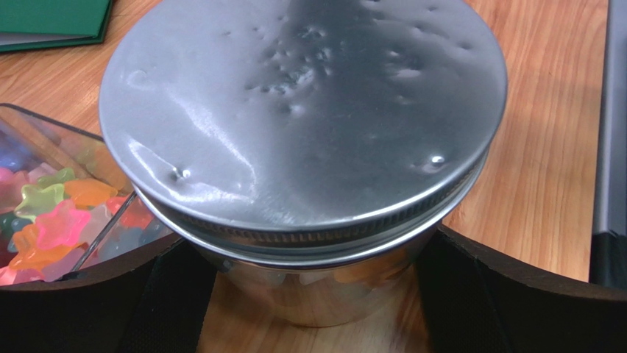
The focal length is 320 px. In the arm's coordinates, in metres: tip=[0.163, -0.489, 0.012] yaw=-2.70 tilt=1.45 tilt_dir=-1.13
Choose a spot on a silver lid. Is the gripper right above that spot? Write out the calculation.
Silver lid: at (301, 113)
Spot straight below the gripper: (316, 218)
Offset right in the picture ≈ 0.003 m
Offset up in the picture ≈ -0.022 m, after correcting for the viewing angle (in raw pixels, the point is above the landing spot)
Picture right, in the arm's axes = (cos(yaw), sin(yaw)) = (cos(-2.70), sin(-2.70)) = (-0.904, -0.427)
Picture up, in the arm's axes = (-sin(yaw), cos(yaw)) = (0.427, -0.904)
Move = offset right * picture right + offset up * picture up = 0.003 * (-0.904, -0.427) + (-0.022) * (0.427, -0.904) = (-0.012, 0.019) m
Target = tip + move = (0.163, -0.489) + (-0.012, 0.019) = (0.151, -0.470) m
Distance to move = sqrt((-0.012)^2 + 0.019^2) = 0.022 m
Lined up (within 0.02 m)? 0.022 >= 0.02, so no
